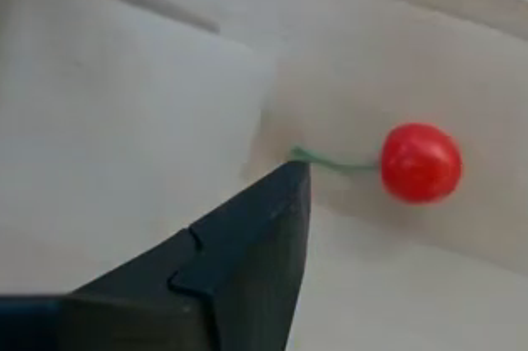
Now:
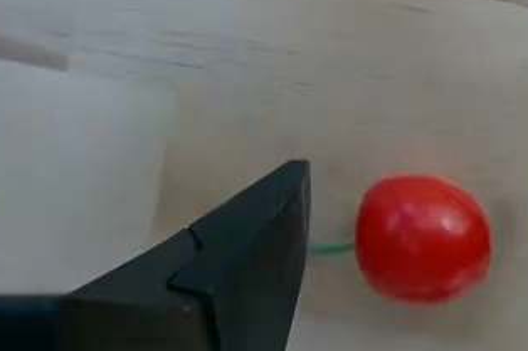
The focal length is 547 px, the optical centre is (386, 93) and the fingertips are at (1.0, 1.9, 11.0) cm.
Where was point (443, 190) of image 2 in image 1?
[438, 135]
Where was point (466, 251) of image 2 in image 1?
[447, 173]
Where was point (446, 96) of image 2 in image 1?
[444, 80]
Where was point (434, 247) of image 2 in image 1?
[428, 170]
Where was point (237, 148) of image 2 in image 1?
[311, 98]
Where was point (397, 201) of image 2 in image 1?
[408, 139]
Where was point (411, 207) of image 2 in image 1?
[416, 140]
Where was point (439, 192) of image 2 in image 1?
[435, 135]
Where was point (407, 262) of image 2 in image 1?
[411, 178]
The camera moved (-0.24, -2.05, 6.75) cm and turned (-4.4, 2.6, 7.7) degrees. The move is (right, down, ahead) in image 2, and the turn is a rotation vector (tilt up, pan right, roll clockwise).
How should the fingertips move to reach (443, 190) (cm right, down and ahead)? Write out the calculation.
In image 1: (438, 135)
Lens distortion: small
Corrected for the turn = (438, 135) rotated by (4.4, -2.6, -7.7) degrees = (415, 87)
Parallax in y = 87 - 190 = -103 px
Pixels from centre = 87 - 93 = -6 px
Depth = (focal length * move down - pixels from centre * move ahead) / parallax = (547 * (-2.05) - (-6) * 6.75) / (-103) = (-1121.35 - (-40.5)) / (-103) = -1080.85 / (-103) = 10.5 cm
Right of the camera = (x - centre x) * depth / focal length = (443 - 386) * 10.5 / 547 = 1.1 cm
Down from the camera = (y - centre y) * depth / focal length = (190 - 93) * 10.5 / 547 = 1.9 cm
Offset = (right, down, depth) - fingertips = (1.1, 1.9, 10.5) - (1.0, 1.9, 11.0) = (0.1, 0.0, -0.5) cm
If I closed now, would that point be between the fingertips? yes
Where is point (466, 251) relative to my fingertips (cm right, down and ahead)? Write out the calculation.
In image 1: (447, 173)
Lens distortion: small
Corrected for the turn = (447, 173) rotated by (4.4, -2.6, -7.7) degrees = (429, 123)
Parallax in y = 123 - 251 = -128 px
Pixels from centre = 123 - 93 = 30 px
Depth = (focal length * move down - pixels from centre * move ahead) / parallax = (547 * (-2.05) - 30 * 6.75) / (-128) = (-1121.35 - 202.5) / (-128) = -1323.85 / (-128) = 10.3 cm
Right of the camera = (x - centre x) * depth / focal length = (466 - 386) * 10.3 / 547 = 1.5 cm
Down from the camera = (y - centre y) * depth / focal length = (251 - 93) * 10.3 / 547 = 3.0 cm
Offset = (right, down, depth) - fingertips = (1.5, 3.0, 10.3) - (1.0, 1.9, 11.0) = (0.5, 1.1, -0.7) cm
If I closed now, would that point be between the fingertips? yes
